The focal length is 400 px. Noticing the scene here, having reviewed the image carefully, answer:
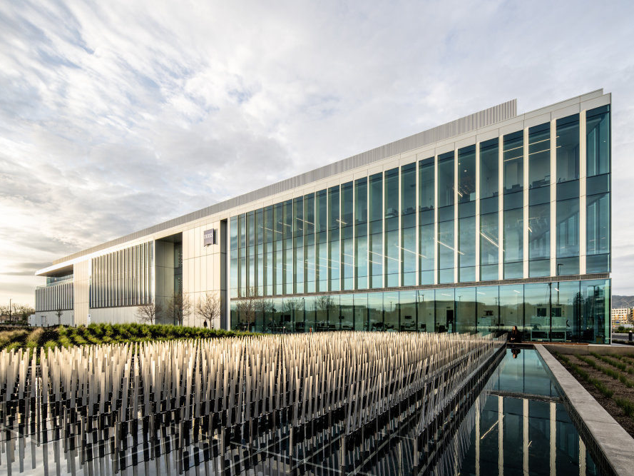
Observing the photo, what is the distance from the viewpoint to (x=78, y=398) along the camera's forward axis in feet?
19.5

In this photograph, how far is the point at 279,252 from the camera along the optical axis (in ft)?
118

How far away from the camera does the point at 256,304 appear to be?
120 feet

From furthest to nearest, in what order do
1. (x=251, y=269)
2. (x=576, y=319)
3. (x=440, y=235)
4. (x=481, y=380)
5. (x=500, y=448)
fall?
(x=251, y=269)
(x=440, y=235)
(x=576, y=319)
(x=481, y=380)
(x=500, y=448)

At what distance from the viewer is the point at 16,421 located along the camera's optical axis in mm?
6007

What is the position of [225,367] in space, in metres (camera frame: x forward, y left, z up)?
(6.66, 1.55, -2.19)

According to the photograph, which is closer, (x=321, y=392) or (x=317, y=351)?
(x=321, y=392)

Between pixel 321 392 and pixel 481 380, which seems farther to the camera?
pixel 481 380

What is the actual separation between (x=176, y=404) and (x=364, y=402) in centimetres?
286

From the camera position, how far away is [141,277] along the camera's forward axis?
53.2 m

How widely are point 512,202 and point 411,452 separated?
2120cm

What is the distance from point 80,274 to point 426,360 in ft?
251

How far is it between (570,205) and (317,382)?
20.8m

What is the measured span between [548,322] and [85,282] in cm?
7047

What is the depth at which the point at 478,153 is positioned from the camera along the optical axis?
2476 cm

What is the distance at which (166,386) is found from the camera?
6280 millimetres

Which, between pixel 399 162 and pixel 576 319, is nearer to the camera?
pixel 576 319

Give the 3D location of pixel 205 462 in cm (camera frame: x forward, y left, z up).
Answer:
(452, 128, -257)

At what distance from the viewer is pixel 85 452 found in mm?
4472

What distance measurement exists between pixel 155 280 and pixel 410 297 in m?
36.0

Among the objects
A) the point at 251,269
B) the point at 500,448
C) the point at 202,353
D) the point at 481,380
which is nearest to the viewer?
the point at 500,448

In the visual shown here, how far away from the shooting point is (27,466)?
4.82m

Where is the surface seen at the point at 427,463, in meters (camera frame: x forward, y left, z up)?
(4.68, -1.30, -2.65)
